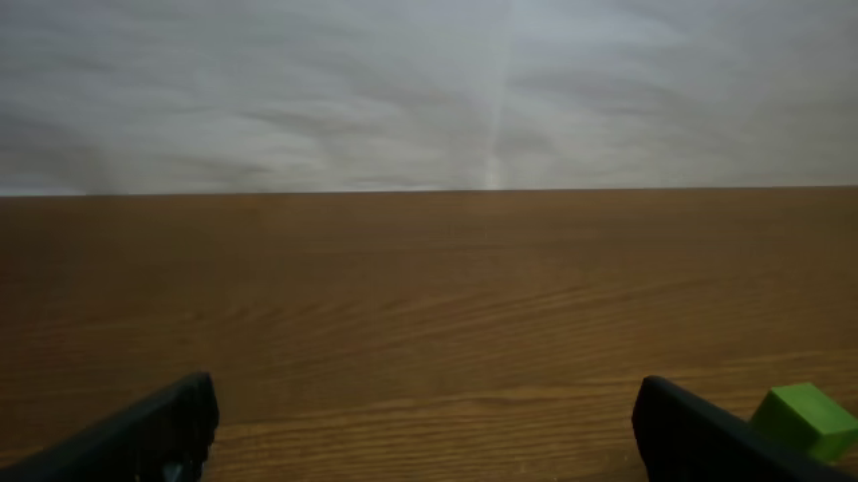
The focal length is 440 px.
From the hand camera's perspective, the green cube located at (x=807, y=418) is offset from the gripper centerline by 9.4 cm down.
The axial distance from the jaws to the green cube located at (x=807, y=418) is 8.9 cm.
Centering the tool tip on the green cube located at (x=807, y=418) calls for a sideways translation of 18.1 cm to the right.
